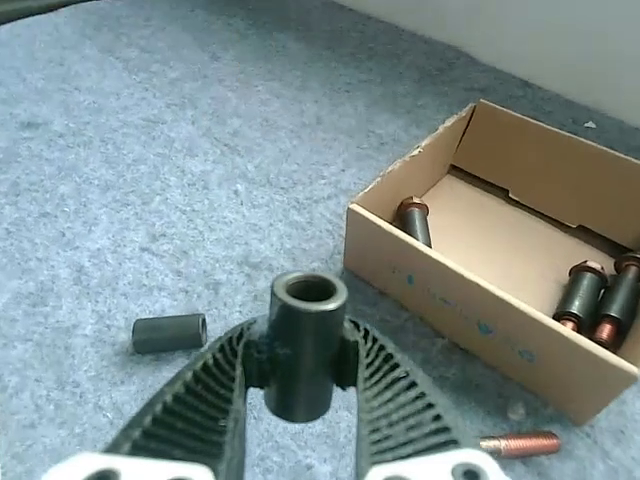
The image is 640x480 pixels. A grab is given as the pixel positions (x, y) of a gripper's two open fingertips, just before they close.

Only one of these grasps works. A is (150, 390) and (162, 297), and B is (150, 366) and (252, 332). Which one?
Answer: A

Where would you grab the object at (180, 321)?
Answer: [[170, 371], [175, 308]]

